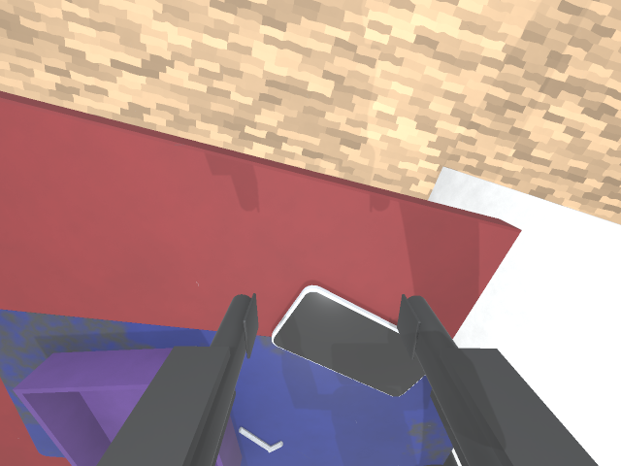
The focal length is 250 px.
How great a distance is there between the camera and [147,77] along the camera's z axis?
0.863 metres

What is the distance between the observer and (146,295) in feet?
0.749

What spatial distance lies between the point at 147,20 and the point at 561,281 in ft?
4.256

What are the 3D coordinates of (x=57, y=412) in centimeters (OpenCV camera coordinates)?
(-25.1, 17.8, 25.2)

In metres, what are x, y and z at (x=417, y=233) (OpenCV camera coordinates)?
(0.086, 0.000, 0.204)

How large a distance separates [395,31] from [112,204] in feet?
3.204

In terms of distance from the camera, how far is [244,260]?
8.43 inches

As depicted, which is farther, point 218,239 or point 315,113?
point 315,113

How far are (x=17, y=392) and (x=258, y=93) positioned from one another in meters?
0.913

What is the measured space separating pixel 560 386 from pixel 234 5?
48.84 inches

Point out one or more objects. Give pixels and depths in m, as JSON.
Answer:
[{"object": "phone", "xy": [347, 342], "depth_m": 0.240}, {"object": "tray", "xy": [101, 411], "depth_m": 0.288}, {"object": "hex key", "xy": [260, 441], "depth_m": 0.312}]

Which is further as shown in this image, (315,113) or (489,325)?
(315,113)

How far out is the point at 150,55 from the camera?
839 mm

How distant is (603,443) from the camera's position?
0.384 meters

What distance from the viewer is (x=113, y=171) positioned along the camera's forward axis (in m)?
0.184

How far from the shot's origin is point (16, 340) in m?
0.249

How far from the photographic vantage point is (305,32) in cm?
81.5

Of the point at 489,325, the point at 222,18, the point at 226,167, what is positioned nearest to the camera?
the point at 226,167
